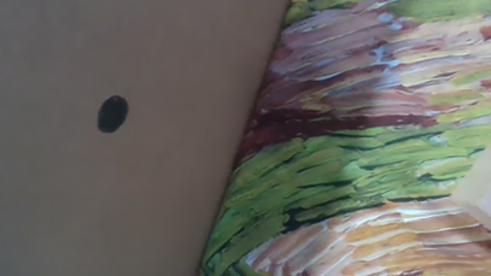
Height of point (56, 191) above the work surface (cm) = 14.9
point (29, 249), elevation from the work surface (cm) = 15.3
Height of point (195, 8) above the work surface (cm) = 9.4
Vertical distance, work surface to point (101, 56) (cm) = 14.8
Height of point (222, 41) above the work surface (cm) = 5.9
